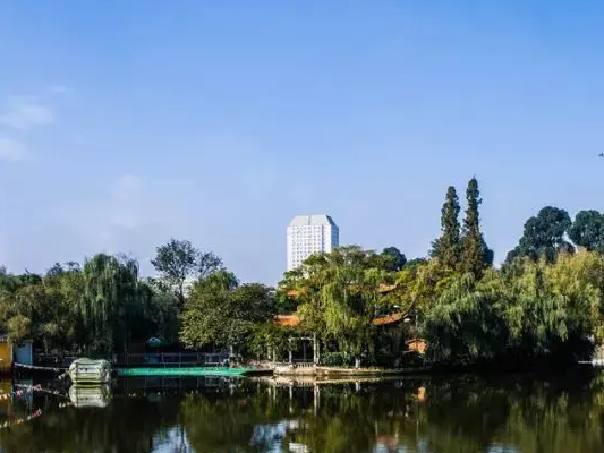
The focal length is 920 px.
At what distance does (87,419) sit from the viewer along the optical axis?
26382mm

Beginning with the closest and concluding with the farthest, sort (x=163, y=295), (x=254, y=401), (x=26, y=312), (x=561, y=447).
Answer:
(x=561, y=447), (x=254, y=401), (x=26, y=312), (x=163, y=295)

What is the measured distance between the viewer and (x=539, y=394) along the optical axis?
101ft

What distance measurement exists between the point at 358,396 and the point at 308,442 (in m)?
10.6

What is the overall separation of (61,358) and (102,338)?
425cm

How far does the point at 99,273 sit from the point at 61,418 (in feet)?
63.0

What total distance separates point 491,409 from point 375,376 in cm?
1219

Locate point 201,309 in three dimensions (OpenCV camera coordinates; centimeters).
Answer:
(-500, 420, 4674)

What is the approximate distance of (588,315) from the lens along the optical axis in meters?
44.4

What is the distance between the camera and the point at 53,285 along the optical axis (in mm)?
51010

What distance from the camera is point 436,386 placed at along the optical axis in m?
34.5

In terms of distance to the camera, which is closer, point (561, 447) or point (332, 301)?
point (561, 447)

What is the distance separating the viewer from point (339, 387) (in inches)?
1383

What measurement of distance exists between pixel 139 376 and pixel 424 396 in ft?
58.3

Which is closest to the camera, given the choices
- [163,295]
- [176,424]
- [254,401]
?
[176,424]

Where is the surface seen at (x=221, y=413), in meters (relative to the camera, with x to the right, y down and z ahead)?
(-2.34, 5.53, 27.25)

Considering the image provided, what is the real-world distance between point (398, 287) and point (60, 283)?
18167mm

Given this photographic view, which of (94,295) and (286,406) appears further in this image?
(94,295)

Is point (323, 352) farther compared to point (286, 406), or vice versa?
point (323, 352)

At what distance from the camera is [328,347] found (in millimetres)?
41203

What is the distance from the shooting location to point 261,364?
4384 centimetres

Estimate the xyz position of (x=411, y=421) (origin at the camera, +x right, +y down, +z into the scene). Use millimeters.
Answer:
(2897, 5157, 23875)

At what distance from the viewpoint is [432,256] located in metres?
68.4
